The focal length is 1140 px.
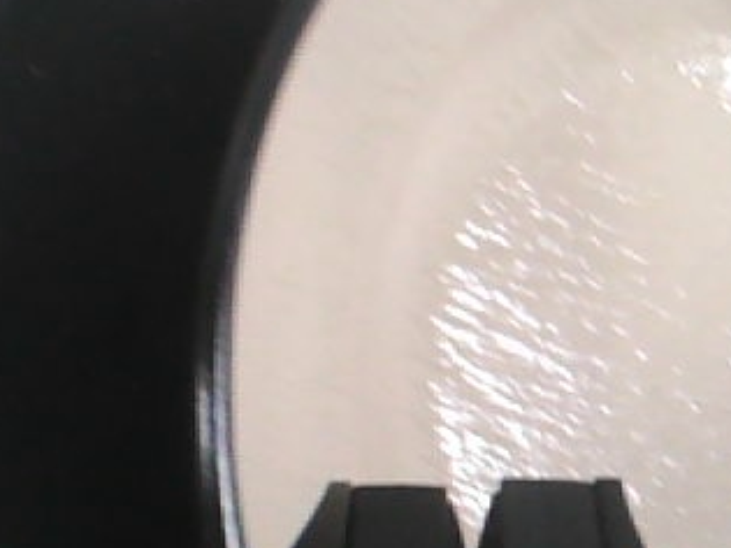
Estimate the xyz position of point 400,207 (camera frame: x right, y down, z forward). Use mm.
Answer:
(6, -11, 190)

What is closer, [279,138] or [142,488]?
[279,138]

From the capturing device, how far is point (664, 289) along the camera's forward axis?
228 mm

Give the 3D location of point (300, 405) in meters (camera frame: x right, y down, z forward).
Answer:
(-0.010, 0.020, 0.174)

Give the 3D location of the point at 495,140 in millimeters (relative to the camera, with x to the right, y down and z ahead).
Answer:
(23, -24, 203)

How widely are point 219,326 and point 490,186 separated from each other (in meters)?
0.060

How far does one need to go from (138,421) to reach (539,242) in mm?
78

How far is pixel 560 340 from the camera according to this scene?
0.699ft

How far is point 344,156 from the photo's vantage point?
7.17 inches

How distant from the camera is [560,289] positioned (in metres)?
0.214

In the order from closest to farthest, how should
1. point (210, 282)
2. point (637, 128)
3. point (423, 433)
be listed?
point (210, 282)
point (423, 433)
point (637, 128)

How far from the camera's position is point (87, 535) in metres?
0.201

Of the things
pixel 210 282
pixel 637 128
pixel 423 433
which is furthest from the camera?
pixel 637 128

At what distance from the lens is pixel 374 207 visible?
0.186 metres

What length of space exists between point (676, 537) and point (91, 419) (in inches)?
4.60

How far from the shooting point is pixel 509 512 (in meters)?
0.096

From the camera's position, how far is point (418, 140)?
19.3 centimetres

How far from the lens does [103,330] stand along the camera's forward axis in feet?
0.667

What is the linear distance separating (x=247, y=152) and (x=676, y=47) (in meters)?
0.100

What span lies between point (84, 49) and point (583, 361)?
106 millimetres

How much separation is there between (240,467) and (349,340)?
2.7 centimetres

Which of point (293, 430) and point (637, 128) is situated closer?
point (293, 430)

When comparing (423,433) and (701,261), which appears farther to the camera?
(701,261)
